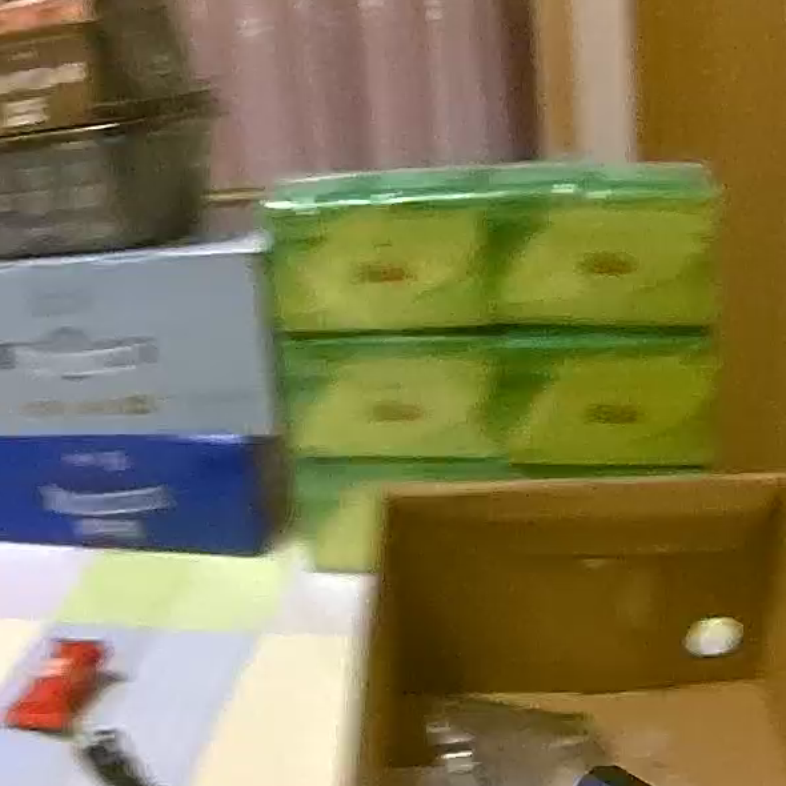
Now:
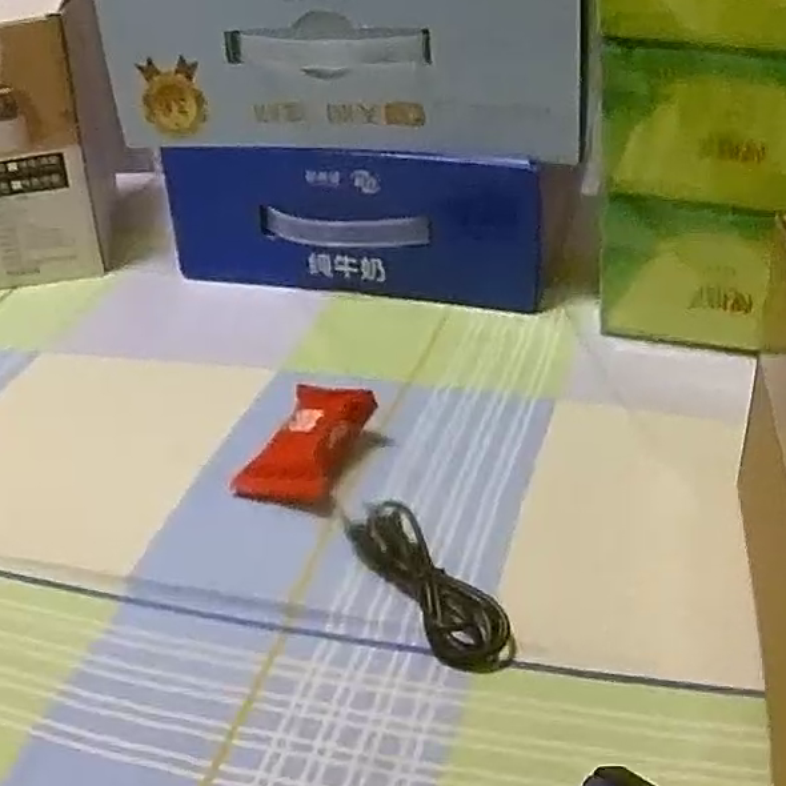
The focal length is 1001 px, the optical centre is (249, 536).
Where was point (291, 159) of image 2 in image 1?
[56, 445]
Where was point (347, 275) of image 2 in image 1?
[108, 534]
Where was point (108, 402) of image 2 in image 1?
out of view
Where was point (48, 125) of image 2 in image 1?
out of view
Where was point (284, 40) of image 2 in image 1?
[41, 351]
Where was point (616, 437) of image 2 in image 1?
[303, 660]
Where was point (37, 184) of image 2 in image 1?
out of view
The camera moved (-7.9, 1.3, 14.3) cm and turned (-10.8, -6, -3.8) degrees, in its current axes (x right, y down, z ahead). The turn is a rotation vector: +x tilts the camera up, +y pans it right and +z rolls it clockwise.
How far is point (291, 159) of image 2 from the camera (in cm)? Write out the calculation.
Match in image 1: (56, 445)
Lens distortion: too large to triangulate
Estimated depth: about 54.3 cm
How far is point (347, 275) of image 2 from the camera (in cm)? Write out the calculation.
Match in image 1: (108, 534)
Lens distortion: too large to triangulate
Estimated depth: about 57.6 cm
